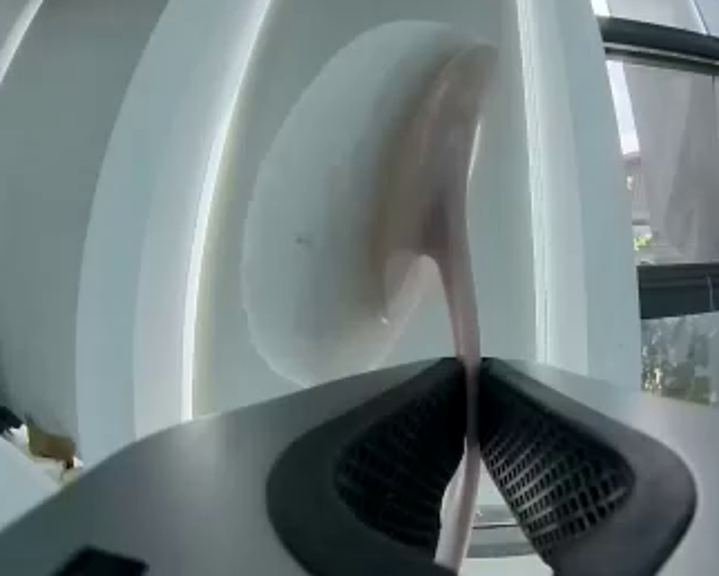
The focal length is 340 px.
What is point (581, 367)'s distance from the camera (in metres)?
0.475

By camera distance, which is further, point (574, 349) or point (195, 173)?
point (195, 173)

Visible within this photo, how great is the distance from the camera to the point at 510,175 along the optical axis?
69.0cm

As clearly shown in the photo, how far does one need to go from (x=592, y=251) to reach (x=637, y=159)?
30.43 inches

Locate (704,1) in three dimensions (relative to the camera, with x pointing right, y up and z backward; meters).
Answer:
(1.345, 1.136, -0.553)

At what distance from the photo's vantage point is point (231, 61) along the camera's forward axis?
34.80 inches

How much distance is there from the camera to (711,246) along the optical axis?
77.0 cm

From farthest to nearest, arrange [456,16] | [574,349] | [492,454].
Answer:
[456,16] → [574,349] → [492,454]

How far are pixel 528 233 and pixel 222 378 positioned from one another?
2.697 feet

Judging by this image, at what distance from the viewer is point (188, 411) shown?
91.8cm

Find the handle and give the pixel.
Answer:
[458,266]

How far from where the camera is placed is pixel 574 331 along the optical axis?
0.504m

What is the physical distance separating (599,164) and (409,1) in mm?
790

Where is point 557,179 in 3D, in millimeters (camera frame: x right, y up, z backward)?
(376, 201, -549)

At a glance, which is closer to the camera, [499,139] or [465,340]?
[465,340]

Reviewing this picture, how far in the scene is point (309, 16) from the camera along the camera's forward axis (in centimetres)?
86.8

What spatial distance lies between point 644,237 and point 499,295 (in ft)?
2.190

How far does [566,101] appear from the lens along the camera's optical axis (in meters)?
0.475
